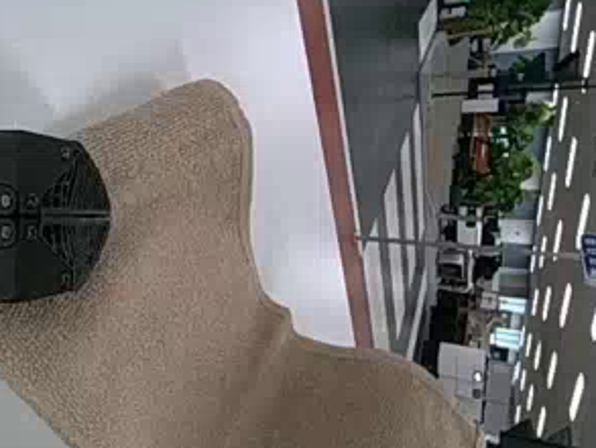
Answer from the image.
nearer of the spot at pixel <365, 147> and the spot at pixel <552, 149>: The spot at pixel <365, 147>.
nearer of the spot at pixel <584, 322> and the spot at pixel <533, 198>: The spot at pixel <584, 322>.
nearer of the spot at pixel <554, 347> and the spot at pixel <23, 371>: The spot at pixel <23, 371>.
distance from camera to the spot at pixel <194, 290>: 0.28 m.
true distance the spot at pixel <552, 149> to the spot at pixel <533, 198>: 0.83 m.
